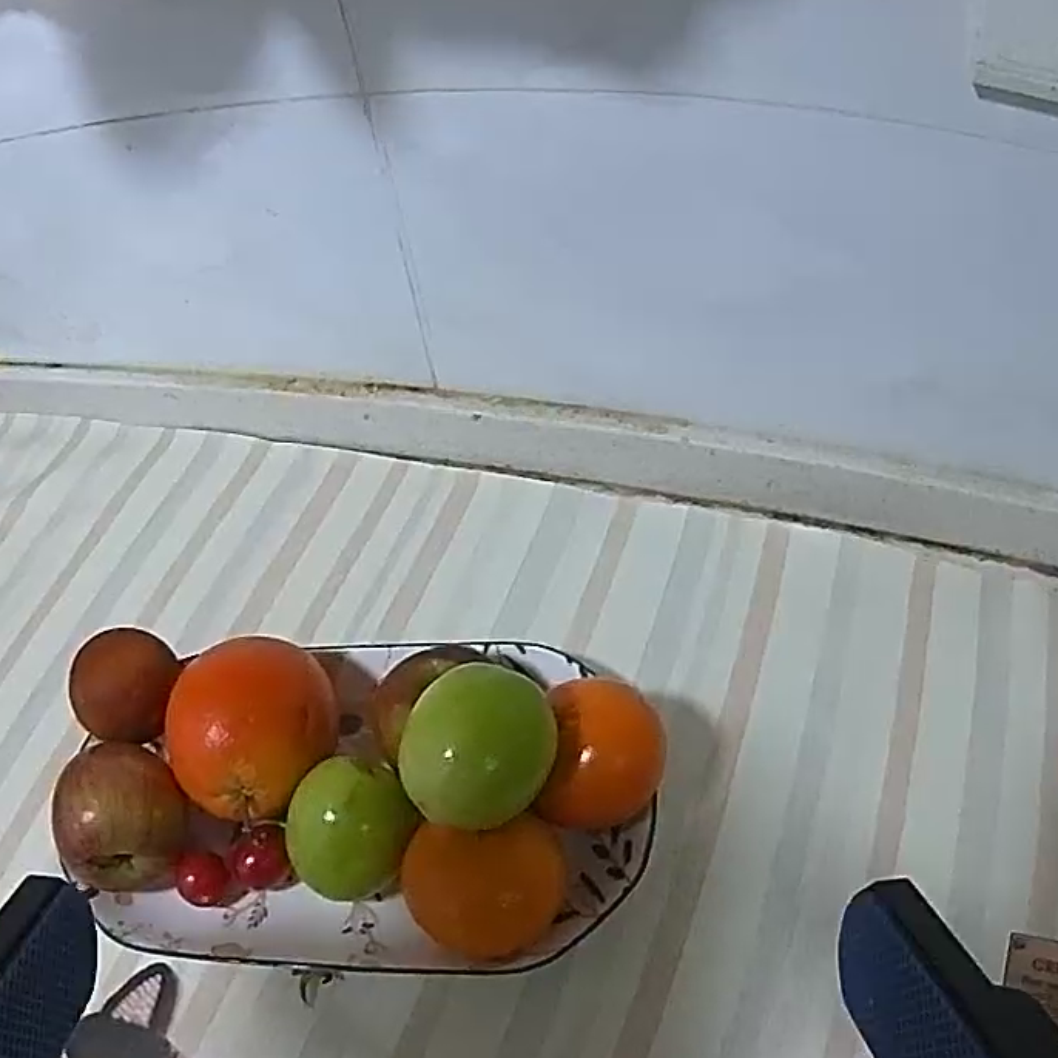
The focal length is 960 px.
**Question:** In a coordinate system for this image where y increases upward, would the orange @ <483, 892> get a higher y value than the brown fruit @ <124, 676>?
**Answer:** no

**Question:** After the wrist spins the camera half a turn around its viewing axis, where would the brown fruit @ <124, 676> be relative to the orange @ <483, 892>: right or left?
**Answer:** right

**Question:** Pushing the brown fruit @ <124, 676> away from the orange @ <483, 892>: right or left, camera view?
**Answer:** left

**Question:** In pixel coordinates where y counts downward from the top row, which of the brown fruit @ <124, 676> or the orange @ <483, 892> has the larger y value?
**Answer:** the orange

